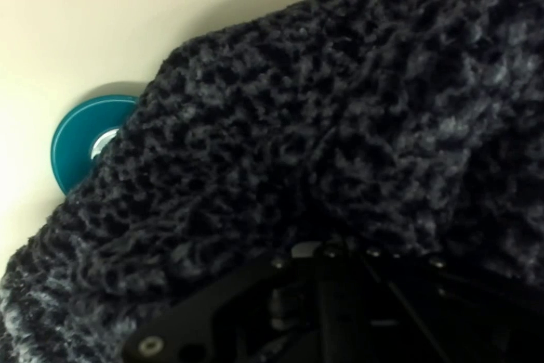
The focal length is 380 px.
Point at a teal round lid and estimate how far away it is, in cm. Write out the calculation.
Position in the image: (79, 147)
Edge pixels: (54, 174), (111, 95)
Span in the image = sqrt((111 - 54)^2 + (174 - 95)^2) = 97 px
True span ≈ 6.8 cm
Depth = focal length * true span / span in the image = 380 * 6.8 / 97 = 26.6 cm
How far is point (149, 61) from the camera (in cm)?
24.5
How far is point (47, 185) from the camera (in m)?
0.272
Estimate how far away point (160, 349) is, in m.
0.085
